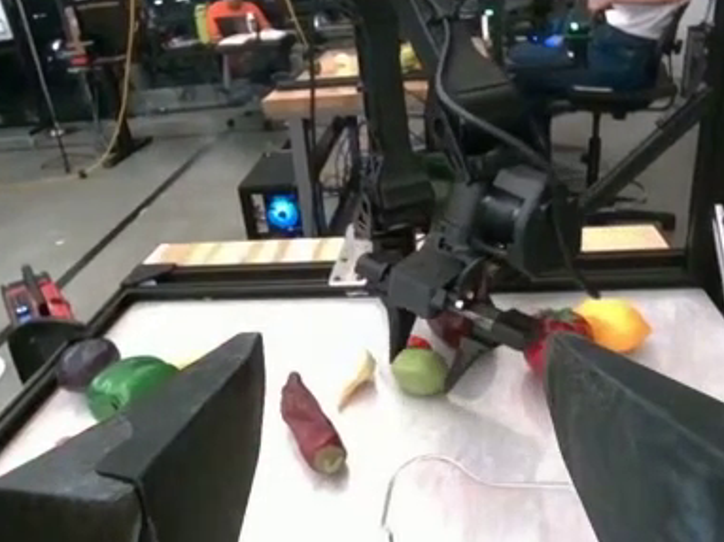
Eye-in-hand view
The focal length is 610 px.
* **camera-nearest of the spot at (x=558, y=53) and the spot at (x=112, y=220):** spot at (x=558, y=53)
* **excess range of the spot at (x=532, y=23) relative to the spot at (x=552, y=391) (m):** 2.56
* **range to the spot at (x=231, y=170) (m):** 4.12
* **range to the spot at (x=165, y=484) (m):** 0.06
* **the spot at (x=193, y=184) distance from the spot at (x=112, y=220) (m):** 0.61
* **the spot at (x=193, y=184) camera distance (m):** 3.94
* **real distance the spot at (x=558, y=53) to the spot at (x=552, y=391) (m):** 2.57
